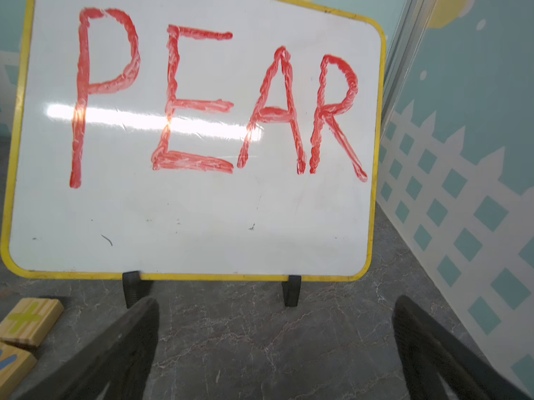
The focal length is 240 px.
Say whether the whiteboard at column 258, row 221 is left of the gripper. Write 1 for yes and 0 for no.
1

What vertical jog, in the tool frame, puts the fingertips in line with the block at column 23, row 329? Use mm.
down 94 millimetres

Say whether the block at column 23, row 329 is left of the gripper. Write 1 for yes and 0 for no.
1

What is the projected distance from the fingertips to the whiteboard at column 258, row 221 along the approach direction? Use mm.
144 millimetres

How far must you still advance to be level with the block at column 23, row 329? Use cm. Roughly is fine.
5 centimetres

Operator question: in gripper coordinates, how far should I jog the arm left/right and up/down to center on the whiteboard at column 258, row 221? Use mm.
left 20 millimetres; down 60 millimetres

